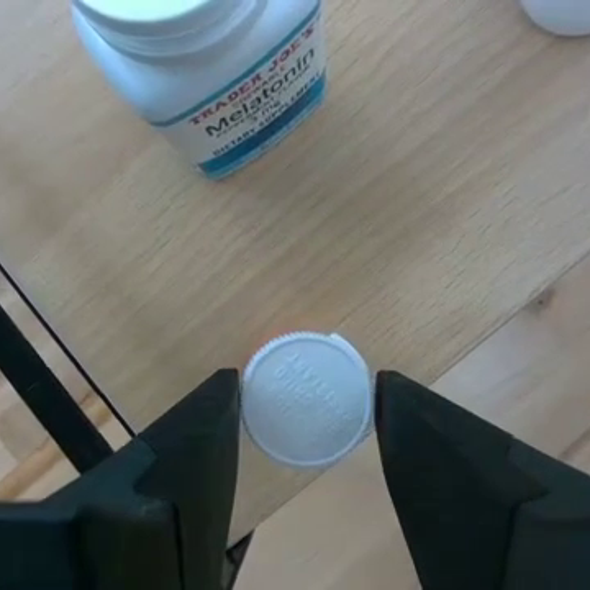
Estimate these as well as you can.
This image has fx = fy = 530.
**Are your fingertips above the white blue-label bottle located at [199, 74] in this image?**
No.

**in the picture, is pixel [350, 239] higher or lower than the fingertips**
Pixel [350, 239] is higher in the picture.

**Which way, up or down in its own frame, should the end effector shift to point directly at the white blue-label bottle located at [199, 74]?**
It's up in the gripper's frame.

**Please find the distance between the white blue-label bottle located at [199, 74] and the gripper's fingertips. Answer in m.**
Distance is 0.068m.

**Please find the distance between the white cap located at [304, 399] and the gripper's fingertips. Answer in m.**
Distance is 0.006m.

